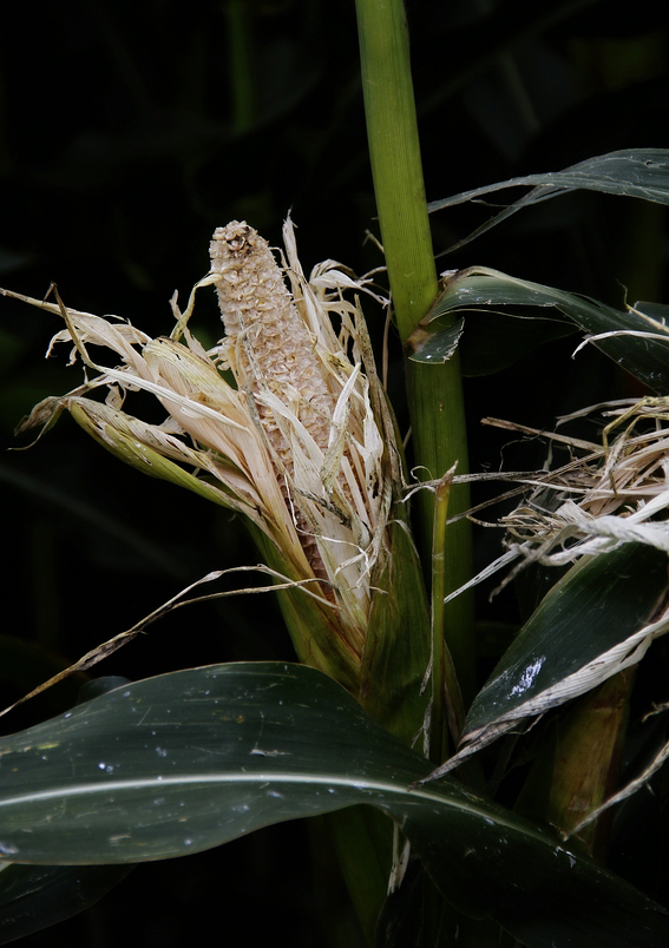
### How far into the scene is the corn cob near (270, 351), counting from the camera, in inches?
I'd say 13.7 in.

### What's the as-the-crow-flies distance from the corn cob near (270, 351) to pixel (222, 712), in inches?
~5.6 in

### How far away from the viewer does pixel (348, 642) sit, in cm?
34.6 cm.

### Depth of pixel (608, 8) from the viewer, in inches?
The depth is 17.6 in.

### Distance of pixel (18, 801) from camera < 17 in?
Yes

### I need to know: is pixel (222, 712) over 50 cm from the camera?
No

